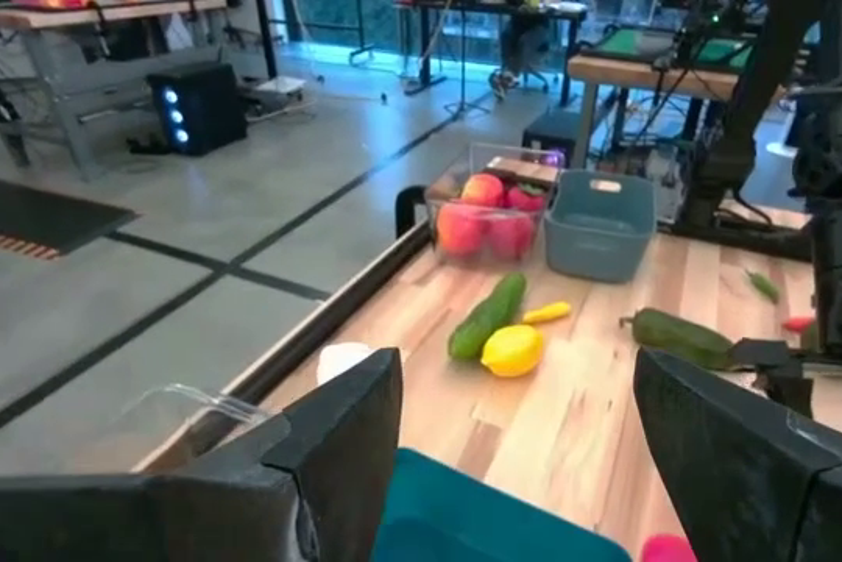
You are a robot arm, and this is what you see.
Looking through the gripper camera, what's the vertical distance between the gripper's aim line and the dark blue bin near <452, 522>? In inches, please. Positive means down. +9.4
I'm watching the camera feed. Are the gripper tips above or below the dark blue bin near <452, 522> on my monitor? above
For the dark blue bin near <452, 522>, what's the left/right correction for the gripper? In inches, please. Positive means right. -1.0
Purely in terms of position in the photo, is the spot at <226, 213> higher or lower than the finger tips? higher
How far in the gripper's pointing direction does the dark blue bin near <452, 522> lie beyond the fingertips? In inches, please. 7.8
